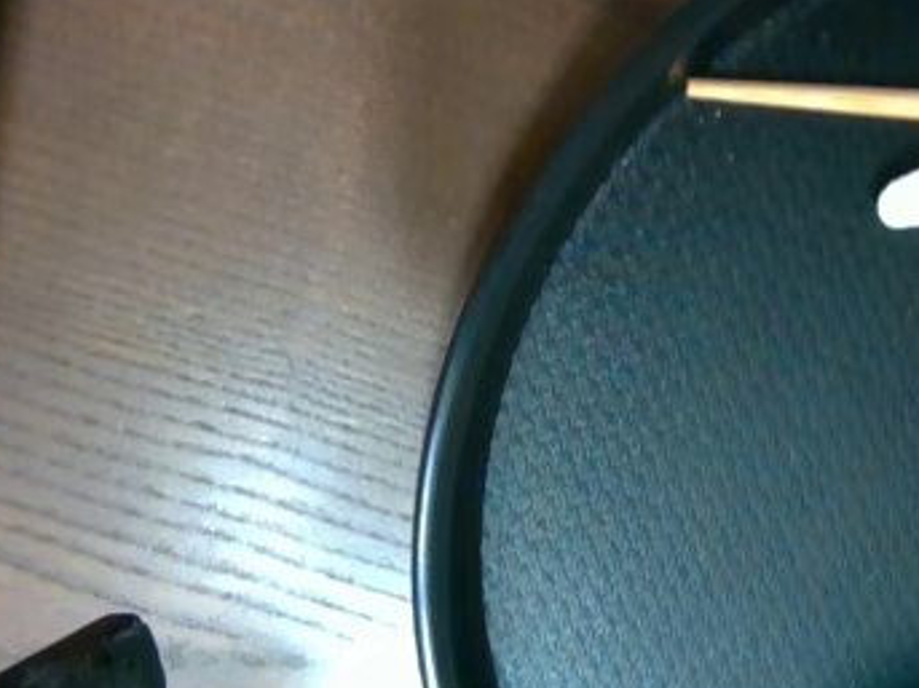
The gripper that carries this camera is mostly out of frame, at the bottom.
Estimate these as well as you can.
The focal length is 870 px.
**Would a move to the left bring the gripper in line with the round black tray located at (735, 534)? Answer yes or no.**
No

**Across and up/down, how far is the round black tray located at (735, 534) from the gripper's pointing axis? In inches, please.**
1.7 right, then 2.9 down

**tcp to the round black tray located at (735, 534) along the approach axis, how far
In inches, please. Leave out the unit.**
4.6

